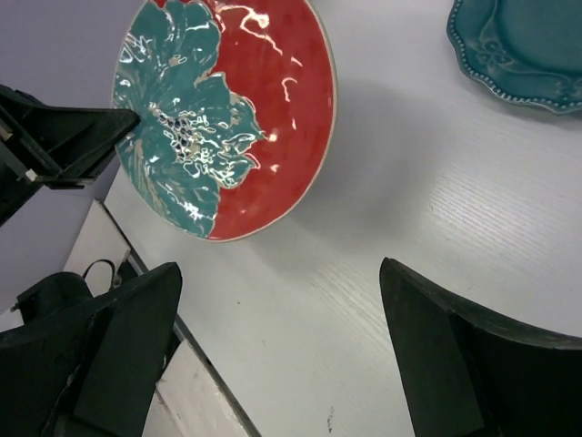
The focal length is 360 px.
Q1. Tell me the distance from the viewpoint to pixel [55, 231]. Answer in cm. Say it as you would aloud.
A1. sixty-eight centimetres

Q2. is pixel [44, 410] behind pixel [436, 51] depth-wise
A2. no

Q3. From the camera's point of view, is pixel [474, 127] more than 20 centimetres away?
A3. yes

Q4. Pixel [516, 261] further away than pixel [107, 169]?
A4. no

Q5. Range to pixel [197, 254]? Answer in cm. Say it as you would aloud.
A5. forty-eight centimetres

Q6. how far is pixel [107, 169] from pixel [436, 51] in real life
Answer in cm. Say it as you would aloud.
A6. sixty centimetres

